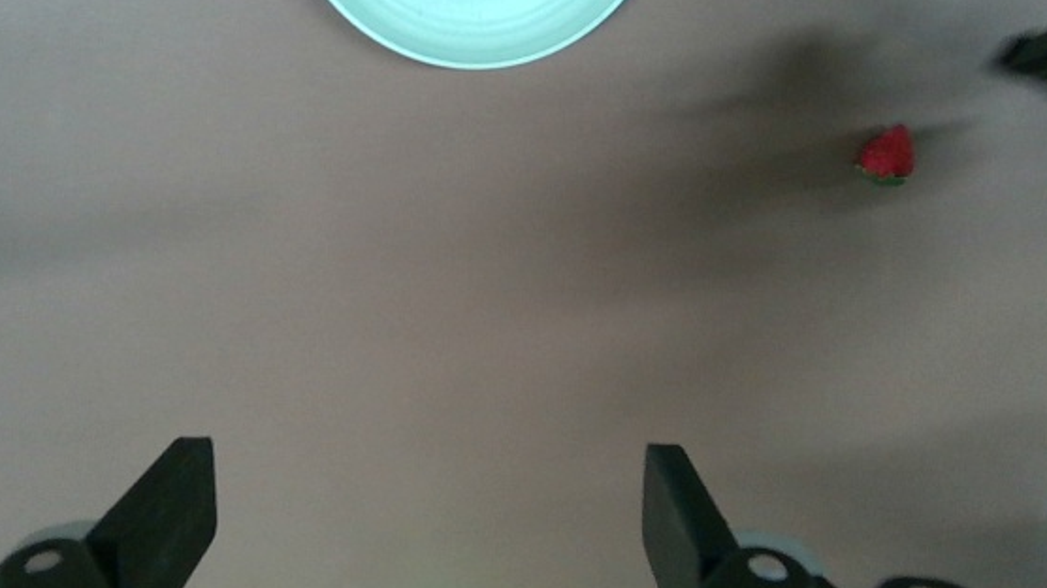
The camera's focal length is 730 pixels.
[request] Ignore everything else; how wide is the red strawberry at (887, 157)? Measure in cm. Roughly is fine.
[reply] 3 centimeters
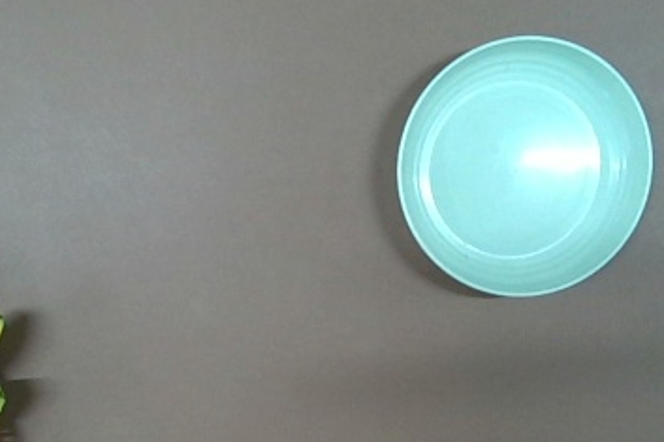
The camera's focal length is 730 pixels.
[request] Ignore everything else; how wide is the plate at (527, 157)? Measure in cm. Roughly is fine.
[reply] 20 centimeters
